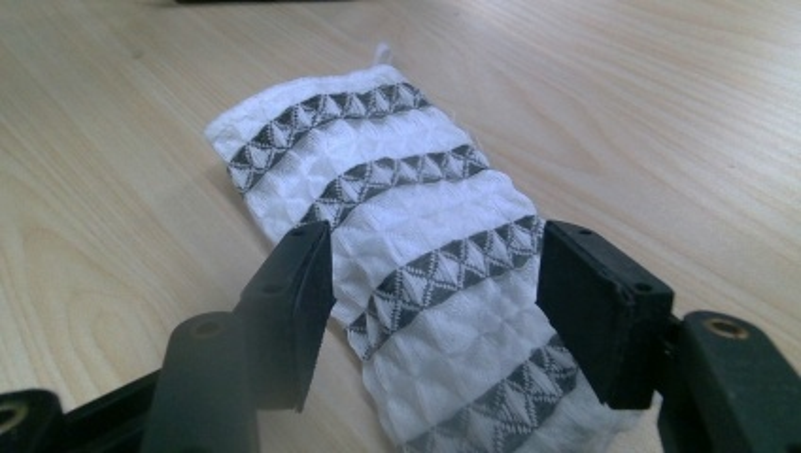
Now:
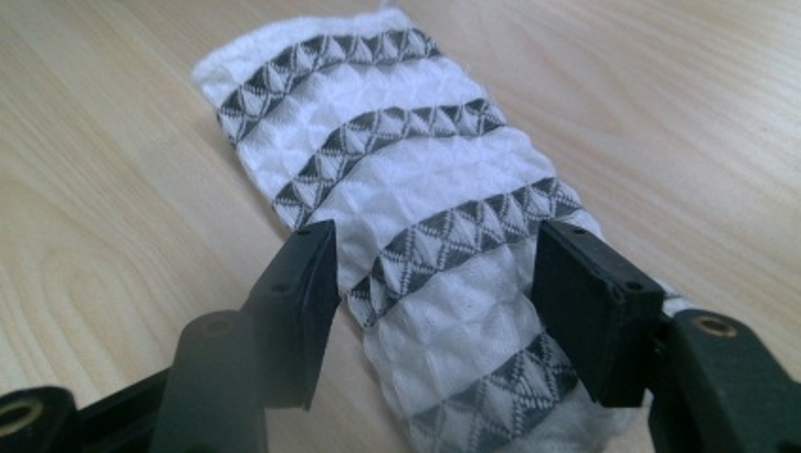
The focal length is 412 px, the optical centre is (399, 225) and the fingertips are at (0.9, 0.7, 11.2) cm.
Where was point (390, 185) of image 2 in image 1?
[381, 230]
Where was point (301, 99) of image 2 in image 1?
[301, 152]
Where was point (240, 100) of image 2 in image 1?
[248, 155]
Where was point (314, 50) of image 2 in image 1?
[313, 108]
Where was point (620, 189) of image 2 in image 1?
[598, 225]
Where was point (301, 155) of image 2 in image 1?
[302, 203]
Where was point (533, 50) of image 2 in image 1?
[516, 95]
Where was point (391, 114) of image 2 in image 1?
[382, 164]
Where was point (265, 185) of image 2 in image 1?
[270, 231]
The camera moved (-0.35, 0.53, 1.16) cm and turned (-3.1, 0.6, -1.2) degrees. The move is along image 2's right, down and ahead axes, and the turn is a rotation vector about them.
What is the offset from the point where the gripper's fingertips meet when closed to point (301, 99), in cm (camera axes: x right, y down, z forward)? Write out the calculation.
In image 1: (301, 152)
Lens distortion: small
Without the rotation = (301, 152) rotated by (3.1, -0.6, 1.2) degrees = (297, 126)
Parallax in y = 126 - 99 = 27 px
Pixels from centre = 126 - 225 = -99 px
Depth = (focal length * move down - pixels from centre * move ahead) / parallax = (412 * 0.53 - (-99) * 1.16) / 27 = (218.36 - (-114.84)) / 27 = 333.2 / 27 = 12.3 cm
Right of the camera = (x - centre x) * depth / focal length = (301 - 399) * 12.3 / 412 = -2.9 cm
Down from the camera = (y - centre y) * depth / focal length = (99 - 225) * 12.3 / 412 = -3.8 cm
From the fingertips = (right, down, depth) - fingertips = (-2.9, -3.8, 12.3) - (0.9, 0.7, 11.2) = (-3.8, -4.5, 1.1) cm
Is that point where the fingertips would close? no
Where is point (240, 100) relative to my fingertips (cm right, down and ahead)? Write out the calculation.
In image 1: (248, 155)
Lens distortion: small
Without the rotation = (248, 155) rotated by (3.1, -0.6, 1.2) degrees = (243, 128)
Parallax in y = 128 - 100 = 28 px
Pixels from centre = 128 - 225 = -97 px
Depth = (focal length * move down - pixels from centre * move ahead) / parallax = (412 * 0.53 - (-97) * 1.16) / 28 = (218.36 - (-112.52)) / 28 = 330.88 / 28 = 11.8 cm
Right of the camera = (x - centre x) * depth / focal length = (240 - 399) * 11.8 / 412 = -4.6 cm
Down from the camera = (y - centre y) * depth / focal length = (100 - 225) * 11.8 / 412 = -3.6 cm
From the fingertips = (right, down, depth) - fingertips = (-4.6, -3.6, 11.8) - (0.9, 0.7, 11.2) = (-5.5, -4.3, 0.6) cm
Is that point where the fingertips would close? no
